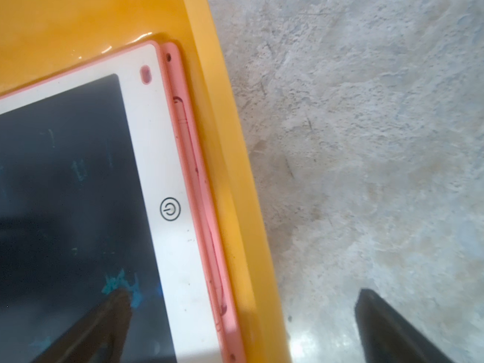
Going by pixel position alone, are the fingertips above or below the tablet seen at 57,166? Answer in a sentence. The fingertips appear below the tablet seen at 57,166 in the image.
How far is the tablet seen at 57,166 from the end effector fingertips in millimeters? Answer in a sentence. Distance is 128 millimetres.
